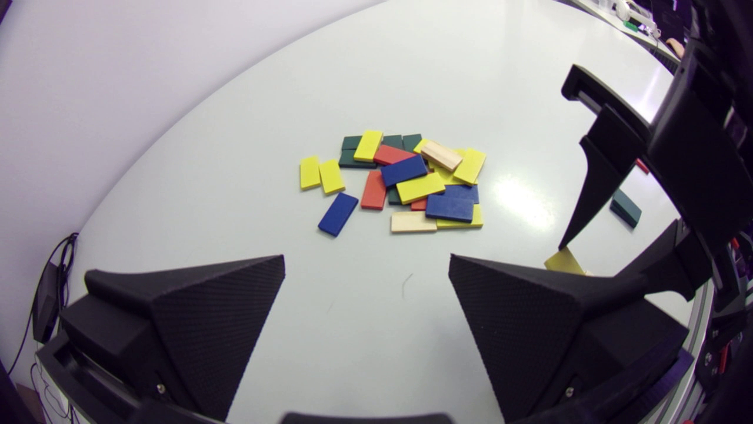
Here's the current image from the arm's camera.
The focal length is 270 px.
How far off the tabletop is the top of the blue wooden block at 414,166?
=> about 1.8cm
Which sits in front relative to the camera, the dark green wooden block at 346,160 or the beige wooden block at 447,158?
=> the beige wooden block
